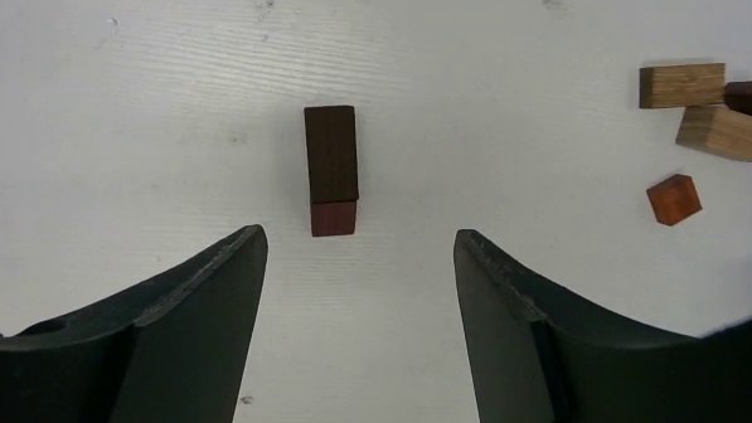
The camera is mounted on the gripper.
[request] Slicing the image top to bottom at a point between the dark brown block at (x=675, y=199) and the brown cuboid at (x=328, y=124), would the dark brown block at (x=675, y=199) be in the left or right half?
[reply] right
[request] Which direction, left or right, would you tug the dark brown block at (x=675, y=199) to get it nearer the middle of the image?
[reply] left
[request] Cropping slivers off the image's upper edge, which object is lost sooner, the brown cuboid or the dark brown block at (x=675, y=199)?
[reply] the brown cuboid
